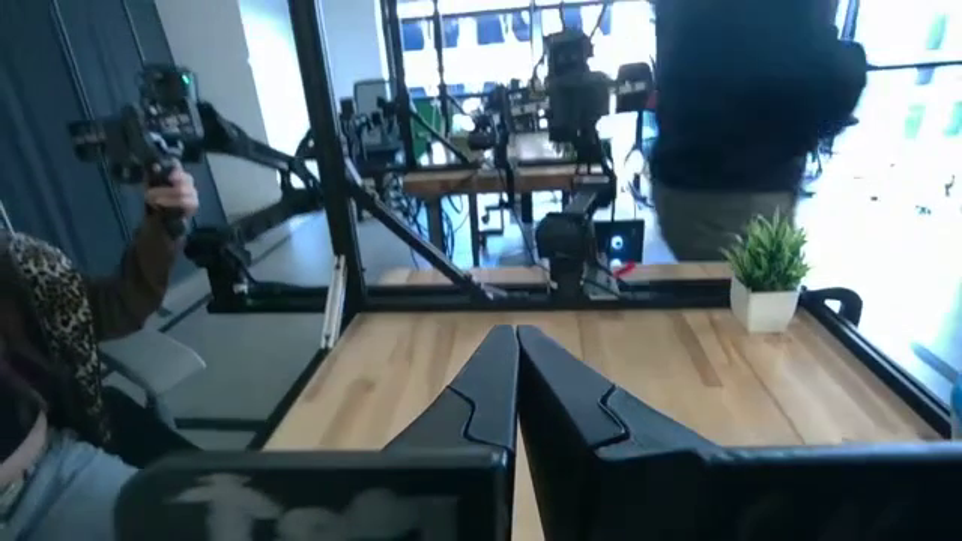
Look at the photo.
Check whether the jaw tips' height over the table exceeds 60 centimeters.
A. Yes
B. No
B.
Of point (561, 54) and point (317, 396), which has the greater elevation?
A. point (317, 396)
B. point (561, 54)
B.
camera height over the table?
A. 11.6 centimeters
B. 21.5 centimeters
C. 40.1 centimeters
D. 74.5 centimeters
C.
